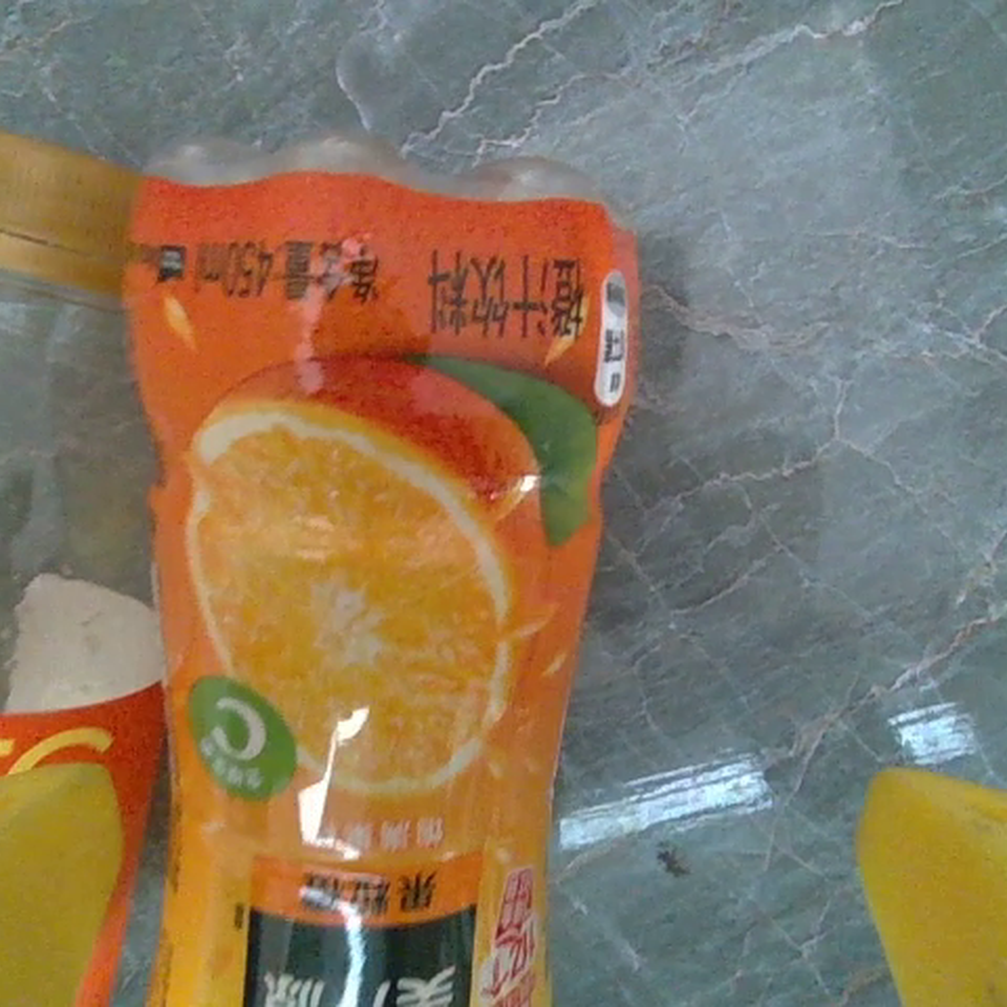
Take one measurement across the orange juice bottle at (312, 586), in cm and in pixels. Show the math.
Real size ≈ 5.2 cm
Edges: (158, 586), (590, 586)
Size in pixels = 590 - 158 = 432 px
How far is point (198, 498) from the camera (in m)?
0.090
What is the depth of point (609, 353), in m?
0.087
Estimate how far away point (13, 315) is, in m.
0.112
